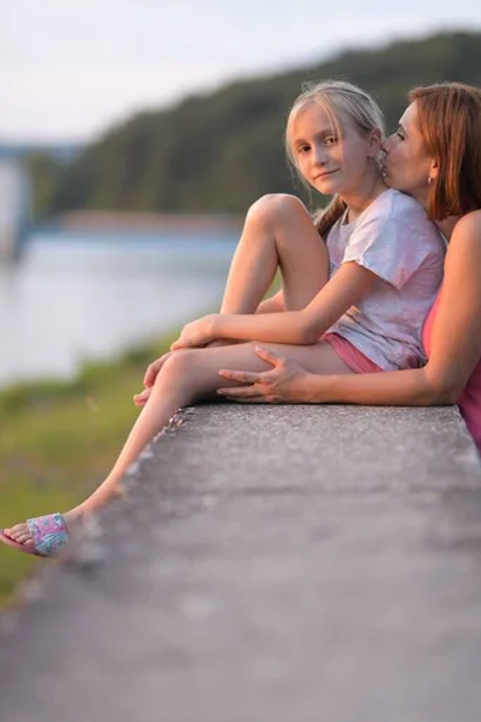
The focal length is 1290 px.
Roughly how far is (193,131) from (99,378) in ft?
183

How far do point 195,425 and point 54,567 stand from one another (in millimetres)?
1218

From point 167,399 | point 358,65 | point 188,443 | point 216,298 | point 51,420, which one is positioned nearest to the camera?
point 188,443

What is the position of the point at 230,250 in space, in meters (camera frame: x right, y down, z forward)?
(-0.58, -6.55, 76.23)

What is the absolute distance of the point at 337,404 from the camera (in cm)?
304

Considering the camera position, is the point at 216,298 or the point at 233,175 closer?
the point at 216,298

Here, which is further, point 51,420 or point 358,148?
point 51,420

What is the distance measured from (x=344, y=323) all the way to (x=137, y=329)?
74.8 ft

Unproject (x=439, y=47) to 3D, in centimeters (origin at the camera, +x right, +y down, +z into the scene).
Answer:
(802, -1265, 5178)

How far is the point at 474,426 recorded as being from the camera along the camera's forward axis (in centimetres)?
292

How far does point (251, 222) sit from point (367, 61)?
50.6m

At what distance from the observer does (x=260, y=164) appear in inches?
2423

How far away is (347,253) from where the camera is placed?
3140 mm

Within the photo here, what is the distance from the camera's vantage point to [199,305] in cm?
3233

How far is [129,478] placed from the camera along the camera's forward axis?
7.02 feet

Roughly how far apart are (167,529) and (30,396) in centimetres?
1591

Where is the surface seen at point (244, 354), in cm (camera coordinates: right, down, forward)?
(1, -2, 318)

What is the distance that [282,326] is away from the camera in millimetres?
3180

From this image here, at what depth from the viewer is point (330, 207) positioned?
3.53m

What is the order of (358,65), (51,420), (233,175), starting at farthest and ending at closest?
(233,175)
(358,65)
(51,420)

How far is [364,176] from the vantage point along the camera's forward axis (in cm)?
332

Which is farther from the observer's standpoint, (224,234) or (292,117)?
(224,234)

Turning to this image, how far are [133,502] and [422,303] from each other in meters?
1.50
